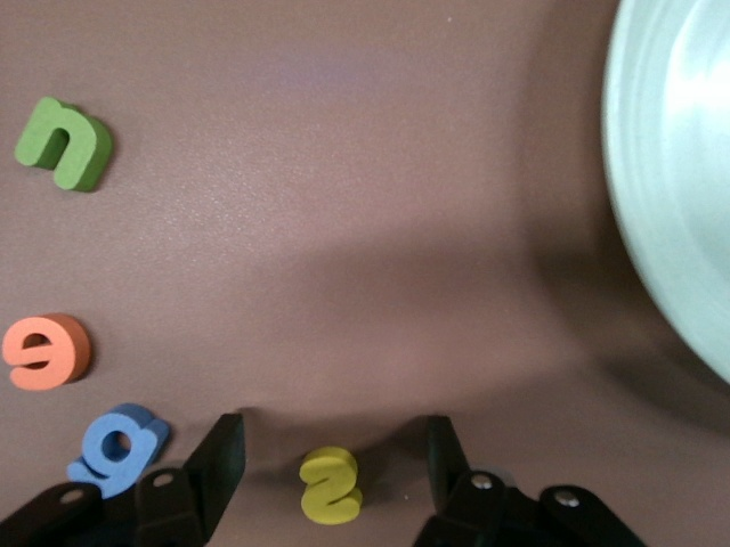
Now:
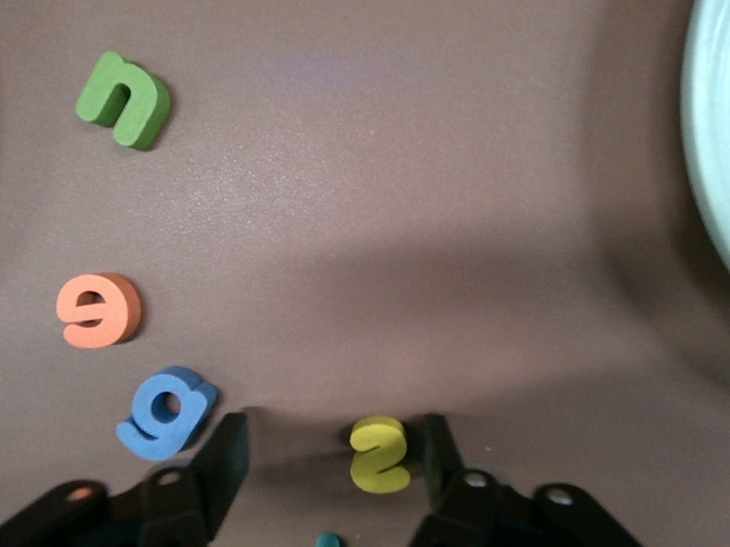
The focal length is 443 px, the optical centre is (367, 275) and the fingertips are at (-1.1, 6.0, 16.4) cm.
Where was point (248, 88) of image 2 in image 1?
[189, 128]
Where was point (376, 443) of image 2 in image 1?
[325, 475]
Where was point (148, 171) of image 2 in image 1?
[93, 212]
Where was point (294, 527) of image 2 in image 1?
out of view
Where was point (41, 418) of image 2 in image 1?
out of view
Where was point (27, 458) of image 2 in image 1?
out of view
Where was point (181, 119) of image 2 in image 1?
[124, 160]
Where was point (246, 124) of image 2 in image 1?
[188, 163]
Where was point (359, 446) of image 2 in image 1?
[309, 478]
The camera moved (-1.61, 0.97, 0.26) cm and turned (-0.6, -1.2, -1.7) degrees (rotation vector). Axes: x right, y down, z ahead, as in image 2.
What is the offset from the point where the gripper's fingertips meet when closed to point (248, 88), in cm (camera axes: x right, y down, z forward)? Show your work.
In image 1: (189, 128)
Lens distortion: small
With the camera's turn undone = (189, 128) rotated by (0.6, 1.2, 1.7) degrees = (204, 119)
Disparity in x = 204 − 248 = -44 px
Pixels from centre = 204 − 367 = -163 px
Depth = (focal length × move right − pixels from centre × move ahead) / disparity = (443 × (-1.61) − (-163) × 0.26) / (-44) = (-713.23 − (-42.38)) / (-44) = -670.85 / (-44) = 15.2 cm
Right of the camera = (x − centre x) × depth / focal length = (248 − 367) × 15.2 / 443 = -4.1 cm
Down from the camera = (y − centre y) × depth / focal length = (88 − 275) × 15.2 / 443 = -6.4 cm
From the fingertips = (right, down, depth) − fingertips = (-4.1, -6.4, 15.2) − (-1.1, 6.0, 16.4) = (-3.0, -12.4, -1.2) cm
Would the fingertips close on that exact spot? no
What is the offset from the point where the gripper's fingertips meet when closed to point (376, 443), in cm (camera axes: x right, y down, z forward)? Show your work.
In image 1: (325, 475)
Lens distortion: small
With the camera's turn undone = (325, 475) rotated by (0.6, 1.2, 1.7) degrees = (329, 468)
Disparity in x = 329 − 376 = -47 px
Pixels from centre = 329 − 367 = -38 px
Depth = (focal length × move right − pixels from centre × move ahead) / disparity = (443 × (-1.61) − (-38) × 0.26) / (-47) = (-713.23 − (-9.88)) / (-47) = -703.35 / (-47) = 15.0 cm
Right of the camera = (x − centre x) × depth / focal length = (376 − 367) × 15.0 / 443 = 0.3 cm
Down from the camera = (y − centre y) × depth / focal length = (443 − 275) × 15.0 / 443 = 5.7 cm
From the fingertips = (right, down, depth) − fingertips = (0.3, 5.7, 15.0) − (-1.1, 6.0, 16.4) = (1.4, -0.3, -1.4) cm
Would the fingertips close on that exact spot? yes
